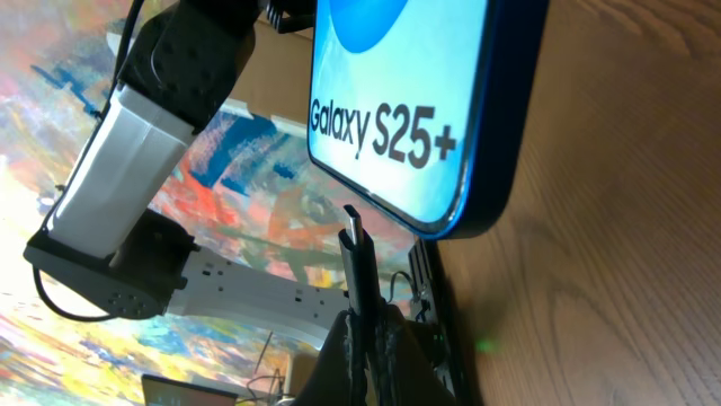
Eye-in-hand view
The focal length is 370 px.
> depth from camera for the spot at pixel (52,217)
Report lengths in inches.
11 inches
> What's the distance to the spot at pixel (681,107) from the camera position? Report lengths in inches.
11 inches
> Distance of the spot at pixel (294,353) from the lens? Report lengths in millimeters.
1644 millimeters
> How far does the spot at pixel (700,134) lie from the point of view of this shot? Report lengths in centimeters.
27 centimeters
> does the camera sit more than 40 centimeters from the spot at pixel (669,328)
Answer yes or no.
no
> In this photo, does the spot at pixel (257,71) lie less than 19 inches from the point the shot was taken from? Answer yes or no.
no
